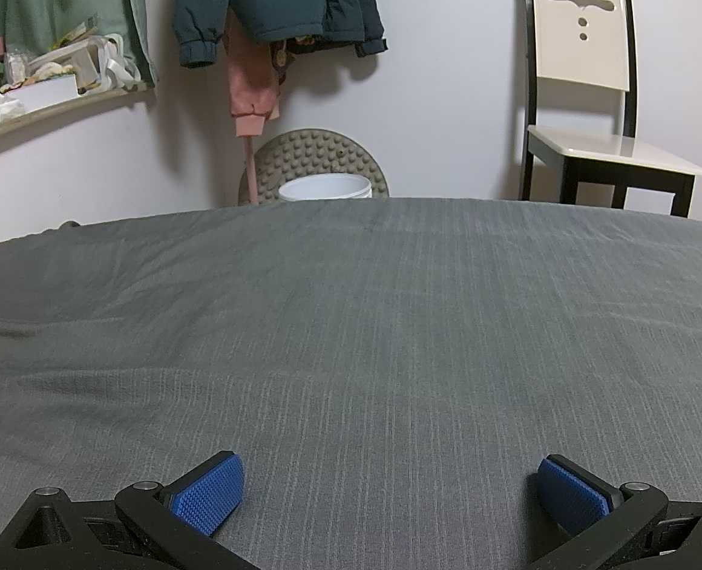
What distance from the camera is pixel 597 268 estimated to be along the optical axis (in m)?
0.27

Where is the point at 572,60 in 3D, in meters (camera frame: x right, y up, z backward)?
(0.649, 0.714, -1.114)

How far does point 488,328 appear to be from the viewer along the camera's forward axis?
0.21m

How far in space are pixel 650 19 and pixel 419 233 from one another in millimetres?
1447

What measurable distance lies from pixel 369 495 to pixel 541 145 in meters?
1.02

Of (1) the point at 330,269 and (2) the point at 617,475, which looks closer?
(2) the point at 617,475

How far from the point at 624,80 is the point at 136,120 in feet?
4.63

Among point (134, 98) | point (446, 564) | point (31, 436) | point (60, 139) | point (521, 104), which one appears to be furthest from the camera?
point (521, 104)

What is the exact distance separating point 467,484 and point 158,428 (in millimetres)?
127

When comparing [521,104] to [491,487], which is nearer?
[491,487]

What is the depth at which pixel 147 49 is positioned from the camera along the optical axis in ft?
2.98

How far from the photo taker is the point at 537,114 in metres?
1.24

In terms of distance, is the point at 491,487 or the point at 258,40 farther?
the point at 258,40

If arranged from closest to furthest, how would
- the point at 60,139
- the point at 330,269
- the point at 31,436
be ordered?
the point at 31,436, the point at 330,269, the point at 60,139

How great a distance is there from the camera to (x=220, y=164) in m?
1.39

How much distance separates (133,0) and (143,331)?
1.03 meters

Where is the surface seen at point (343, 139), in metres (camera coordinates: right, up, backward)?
(-0.030, 0.480, -1.411)

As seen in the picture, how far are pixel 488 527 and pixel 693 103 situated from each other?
1688 millimetres

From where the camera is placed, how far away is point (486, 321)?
221 millimetres

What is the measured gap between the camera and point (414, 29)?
1214 mm

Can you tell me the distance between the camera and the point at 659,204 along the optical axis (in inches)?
50.52

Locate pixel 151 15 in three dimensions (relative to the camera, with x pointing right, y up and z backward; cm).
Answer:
(-51.3, 70.2, -90.0)

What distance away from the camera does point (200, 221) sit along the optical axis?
392 mm
